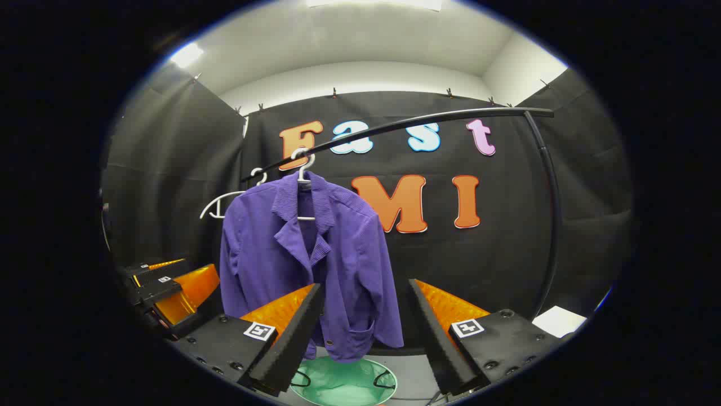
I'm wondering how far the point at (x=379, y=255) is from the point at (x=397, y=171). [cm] 57.2 centimeters
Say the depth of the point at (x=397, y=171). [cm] 85.7 centimeters
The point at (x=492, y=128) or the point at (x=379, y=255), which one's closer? the point at (x=379, y=255)
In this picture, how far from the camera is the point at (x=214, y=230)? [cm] 73.5 centimeters
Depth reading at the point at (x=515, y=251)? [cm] 81.6 centimeters
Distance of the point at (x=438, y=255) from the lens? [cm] 85.3 centimeters
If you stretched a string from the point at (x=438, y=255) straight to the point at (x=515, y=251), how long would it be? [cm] 56.8 centimeters
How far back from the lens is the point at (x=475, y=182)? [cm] 84.1 centimeters
